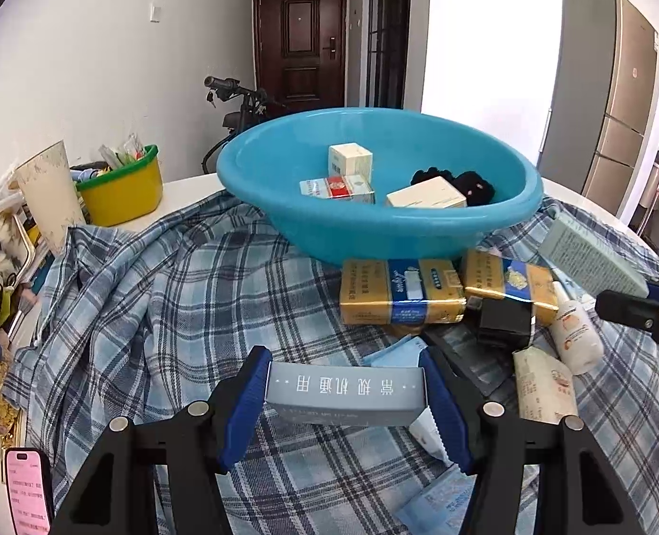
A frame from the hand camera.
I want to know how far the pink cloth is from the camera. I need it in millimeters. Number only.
Not visible
Depth order question: does the spot at <362, 362> come after the cream cube-shaped box going away from the camera?
No
Point to a red-and-white pack.
<339, 188>
At which pixel can you see the white plastic bottle, and how far away, in millimeters?
<575, 330>, 169mm
How far into the scene is the blue-and-white plaid cloth at <156, 296>, counting from the camera (millimeters)? Number only.
222
